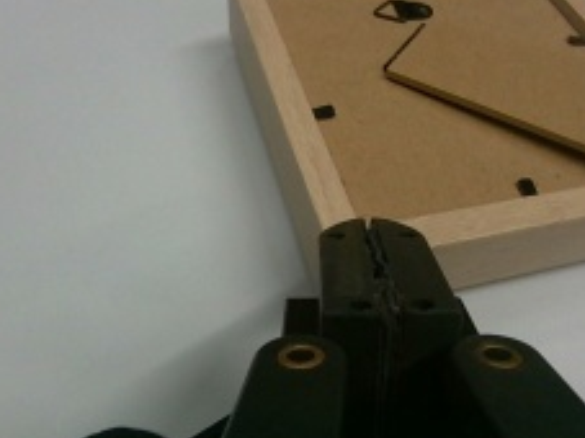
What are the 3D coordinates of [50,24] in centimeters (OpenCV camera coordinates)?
(-9.2, -7.4, 22.0)

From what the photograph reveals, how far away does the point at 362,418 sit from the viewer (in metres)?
0.074

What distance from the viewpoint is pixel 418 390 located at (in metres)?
0.073

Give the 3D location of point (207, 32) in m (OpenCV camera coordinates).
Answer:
(-0.032, -0.072, 0.221)

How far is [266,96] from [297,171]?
34mm

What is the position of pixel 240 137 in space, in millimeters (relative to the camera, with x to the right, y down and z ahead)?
(-17, -27, 187)

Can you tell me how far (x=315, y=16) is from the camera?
7.28 inches

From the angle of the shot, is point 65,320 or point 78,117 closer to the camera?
point 65,320

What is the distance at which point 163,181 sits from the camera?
17.4 centimetres

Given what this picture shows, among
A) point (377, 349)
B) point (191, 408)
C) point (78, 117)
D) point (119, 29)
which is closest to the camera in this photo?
point (377, 349)

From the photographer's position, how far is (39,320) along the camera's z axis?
14.4cm

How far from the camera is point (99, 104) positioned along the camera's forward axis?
19.4 centimetres

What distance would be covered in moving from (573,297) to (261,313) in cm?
8.8

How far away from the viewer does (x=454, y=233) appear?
5.10 inches

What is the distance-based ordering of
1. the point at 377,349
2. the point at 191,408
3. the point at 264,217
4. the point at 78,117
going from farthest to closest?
the point at 78,117 → the point at 264,217 → the point at 191,408 → the point at 377,349

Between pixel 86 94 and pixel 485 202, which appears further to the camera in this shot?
pixel 86 94

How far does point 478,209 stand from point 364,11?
0.290ft

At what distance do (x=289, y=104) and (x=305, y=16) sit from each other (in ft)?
0.153

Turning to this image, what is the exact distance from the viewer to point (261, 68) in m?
0.166

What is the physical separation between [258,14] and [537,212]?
103 mm

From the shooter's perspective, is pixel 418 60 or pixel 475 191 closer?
pixel 475 191

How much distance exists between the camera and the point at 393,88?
16.4 centimetres

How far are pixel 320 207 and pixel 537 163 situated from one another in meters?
0.062
